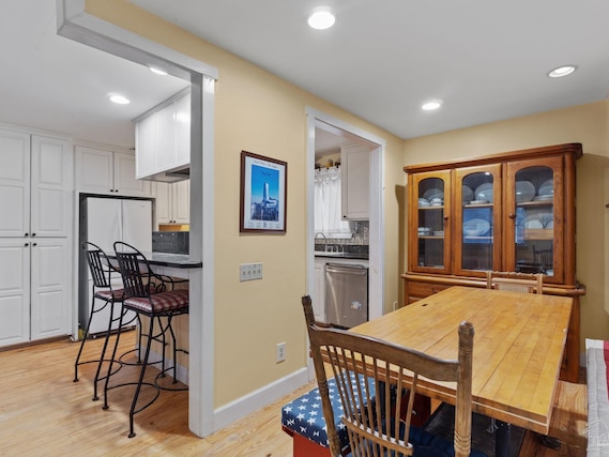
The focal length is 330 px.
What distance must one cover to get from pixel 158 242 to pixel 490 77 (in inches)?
122

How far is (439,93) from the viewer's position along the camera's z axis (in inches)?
107

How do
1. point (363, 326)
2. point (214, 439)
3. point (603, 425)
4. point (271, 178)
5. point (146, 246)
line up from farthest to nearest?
point (146, 246) > point (271, 178) > point (214, 439) > point (363, 326) > point (603, 425)

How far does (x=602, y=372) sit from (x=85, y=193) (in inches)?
186

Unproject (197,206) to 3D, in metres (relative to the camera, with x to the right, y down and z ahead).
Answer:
(-0.63, -0.13, 1.96)

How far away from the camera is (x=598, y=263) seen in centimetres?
287

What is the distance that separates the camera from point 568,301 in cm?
203

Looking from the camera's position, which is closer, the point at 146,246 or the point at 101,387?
the point at 101,387

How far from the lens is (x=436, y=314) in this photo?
175cm

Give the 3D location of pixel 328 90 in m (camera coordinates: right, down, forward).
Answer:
(0.19, -1.10, 2.66)

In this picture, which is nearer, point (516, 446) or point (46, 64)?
point (516, 446)

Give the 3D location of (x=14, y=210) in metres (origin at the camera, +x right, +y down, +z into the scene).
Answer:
(-3.06, -0.19, 3.47)

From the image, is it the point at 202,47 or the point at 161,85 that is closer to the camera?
the point at 202,47

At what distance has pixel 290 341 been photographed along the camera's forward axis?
8.33 ft

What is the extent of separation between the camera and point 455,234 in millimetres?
3338

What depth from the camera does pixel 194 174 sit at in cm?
197

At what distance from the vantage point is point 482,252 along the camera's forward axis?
3.23 meters

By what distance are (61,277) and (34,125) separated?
66.2 inches

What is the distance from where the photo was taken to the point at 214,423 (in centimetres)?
199

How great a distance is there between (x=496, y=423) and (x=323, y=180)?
151 inches

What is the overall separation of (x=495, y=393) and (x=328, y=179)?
4177 millimetres

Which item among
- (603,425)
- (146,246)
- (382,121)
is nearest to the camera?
(603,425)

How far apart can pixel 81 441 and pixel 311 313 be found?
1840 mm
